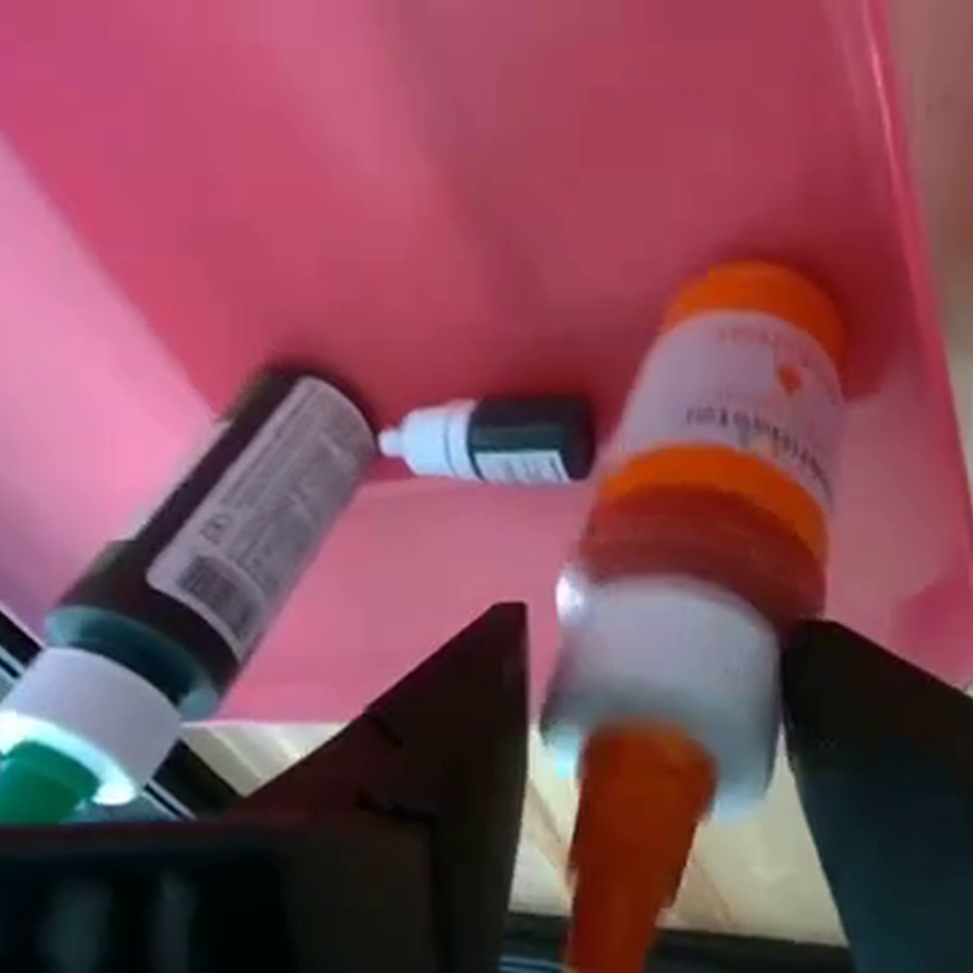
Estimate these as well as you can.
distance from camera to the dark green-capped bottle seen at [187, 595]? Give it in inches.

6.2 in

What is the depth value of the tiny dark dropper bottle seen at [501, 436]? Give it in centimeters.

18.2 cm

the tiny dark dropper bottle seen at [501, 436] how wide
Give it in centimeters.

1.8 cm

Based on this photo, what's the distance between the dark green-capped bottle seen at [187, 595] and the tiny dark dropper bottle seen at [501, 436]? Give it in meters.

0.067 m

